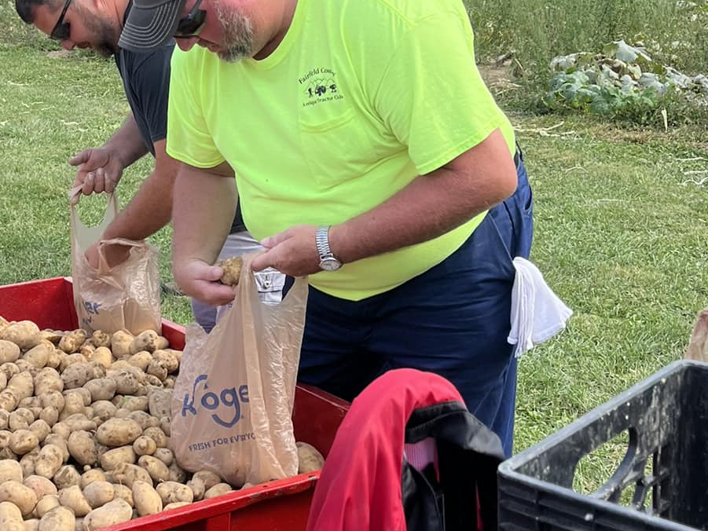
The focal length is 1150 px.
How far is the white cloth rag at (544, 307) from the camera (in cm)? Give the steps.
Edges: (519, 257), (519, 356)
Real span ~ 22.6 cm
Span in pixels = 356 - 257 = 99 px
Depth = focal length * real span / span in pixels = 1150 * 22.6 / 99 = 262.5 cm
